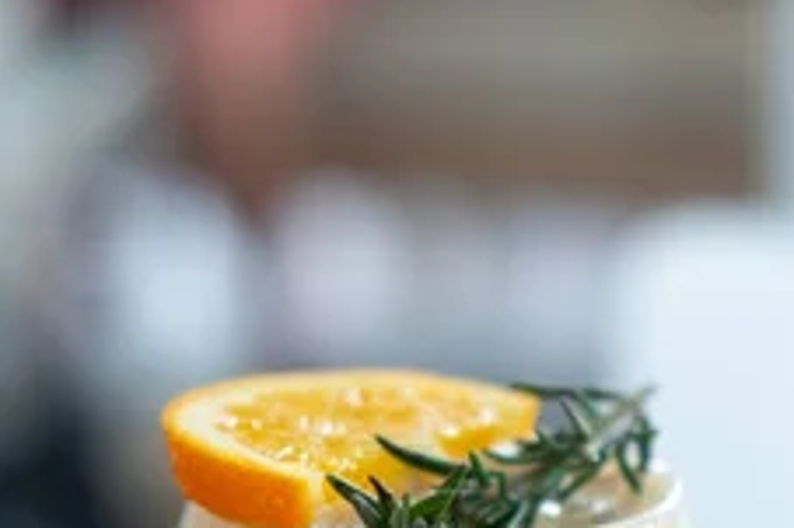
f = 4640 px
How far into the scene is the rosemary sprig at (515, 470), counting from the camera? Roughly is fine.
68 cm

